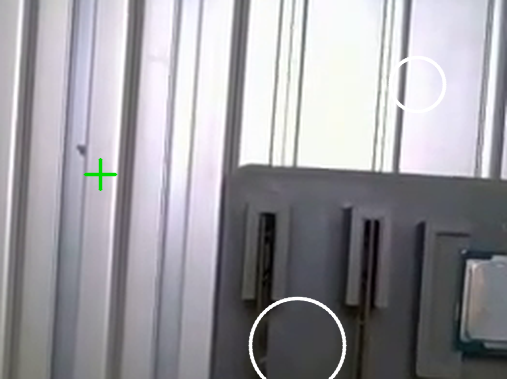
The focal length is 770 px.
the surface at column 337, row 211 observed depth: 0.281 metres
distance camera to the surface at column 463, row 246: 0.271 metres
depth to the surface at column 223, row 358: 0.279 metres
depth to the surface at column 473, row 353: 0.275 metres
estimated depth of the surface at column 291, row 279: 0.279 metres
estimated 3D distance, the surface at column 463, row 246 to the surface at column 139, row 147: 0.124 metres
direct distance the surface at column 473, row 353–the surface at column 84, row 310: 0.146 metres
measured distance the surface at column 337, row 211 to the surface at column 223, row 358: 0.069 metres
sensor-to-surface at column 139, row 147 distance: 0.292 metres
